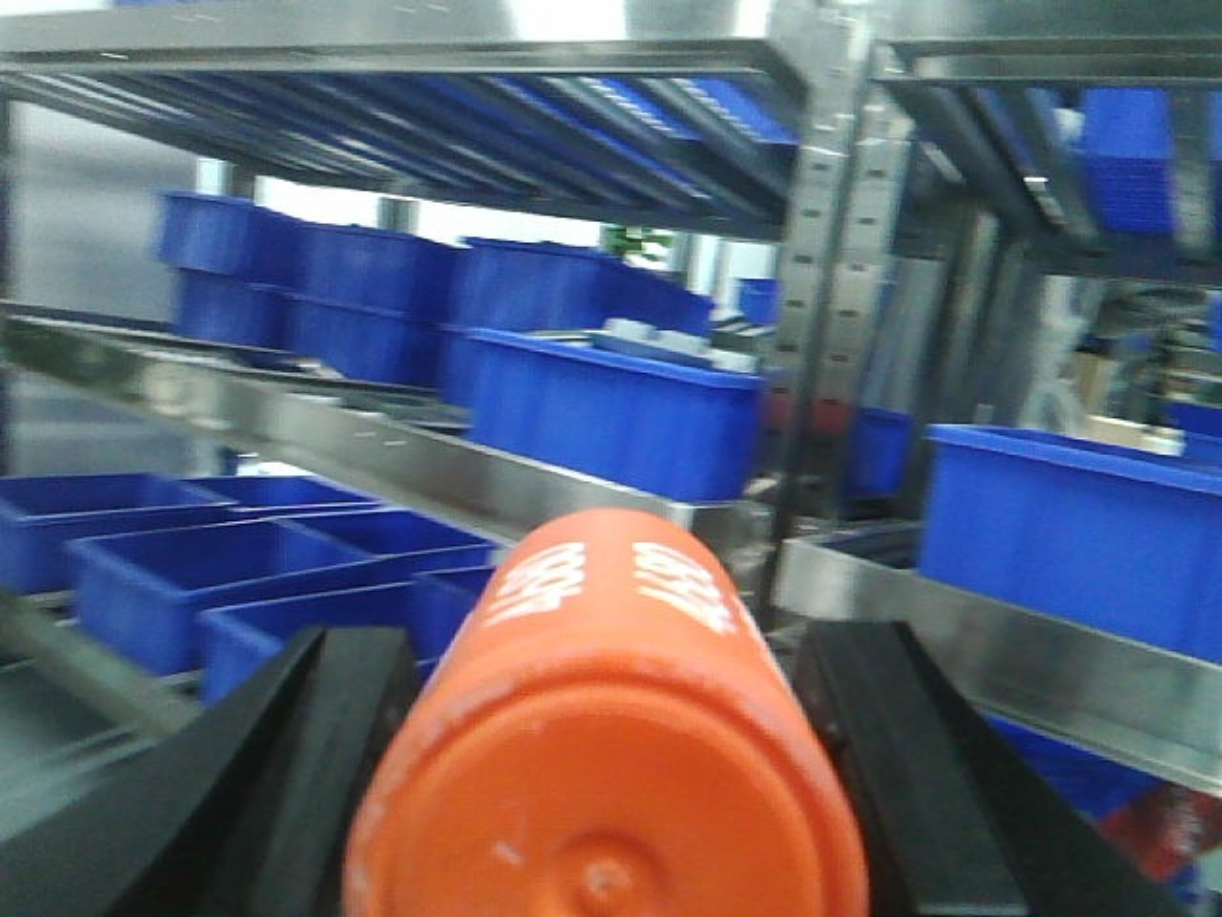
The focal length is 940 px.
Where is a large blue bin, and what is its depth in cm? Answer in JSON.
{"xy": [646, 425], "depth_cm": 112.5}
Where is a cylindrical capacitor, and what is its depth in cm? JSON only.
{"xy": [608, 755], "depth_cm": 8.5}
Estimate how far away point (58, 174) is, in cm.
220.6
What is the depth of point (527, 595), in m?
0.118
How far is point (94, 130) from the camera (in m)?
2.254
